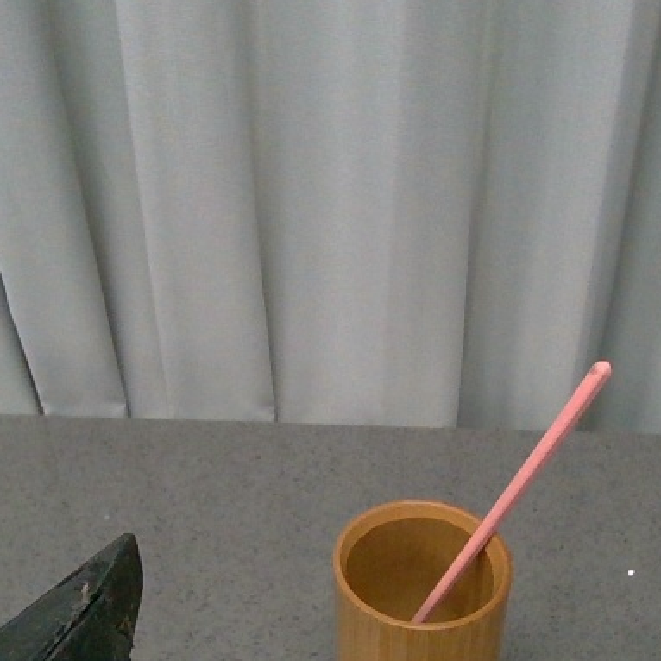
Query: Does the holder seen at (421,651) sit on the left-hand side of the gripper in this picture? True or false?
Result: false
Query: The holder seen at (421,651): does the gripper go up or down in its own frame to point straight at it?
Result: down
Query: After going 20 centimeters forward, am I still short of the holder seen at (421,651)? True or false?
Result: false
